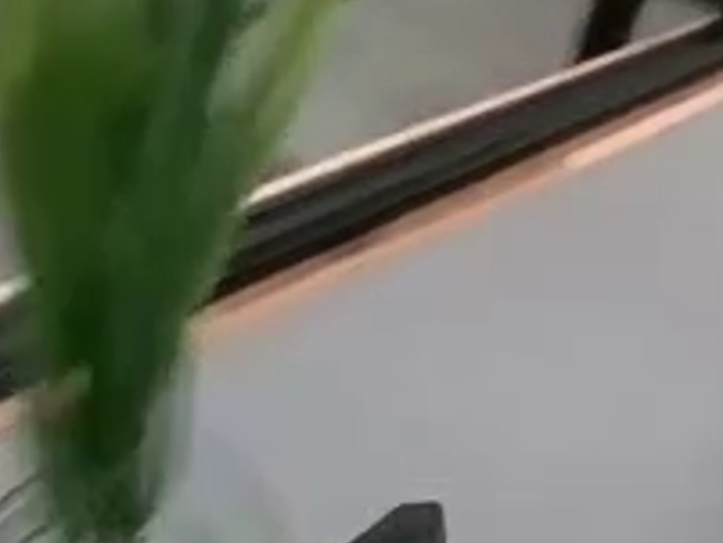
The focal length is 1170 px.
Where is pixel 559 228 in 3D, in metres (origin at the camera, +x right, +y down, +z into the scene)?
(0.086, -0.018, 0.496)

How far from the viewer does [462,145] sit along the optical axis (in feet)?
1.686

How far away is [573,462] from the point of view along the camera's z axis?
38.7 cm

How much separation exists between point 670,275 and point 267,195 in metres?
0.170

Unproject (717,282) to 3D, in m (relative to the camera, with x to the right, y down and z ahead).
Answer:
(0.152, 0.004, 0.483)

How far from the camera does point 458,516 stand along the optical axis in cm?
36.1

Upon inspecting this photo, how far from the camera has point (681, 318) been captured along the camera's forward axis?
46.0 centimetres

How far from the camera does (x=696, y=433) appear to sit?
40.6 cm

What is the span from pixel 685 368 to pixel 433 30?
2275mm

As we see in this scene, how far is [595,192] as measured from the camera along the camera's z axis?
1.723 feet

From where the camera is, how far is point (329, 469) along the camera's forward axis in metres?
0.370

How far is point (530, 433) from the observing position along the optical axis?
395mm

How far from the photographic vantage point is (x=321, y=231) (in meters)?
0.453

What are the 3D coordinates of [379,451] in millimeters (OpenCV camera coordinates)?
(7, 59, 379)
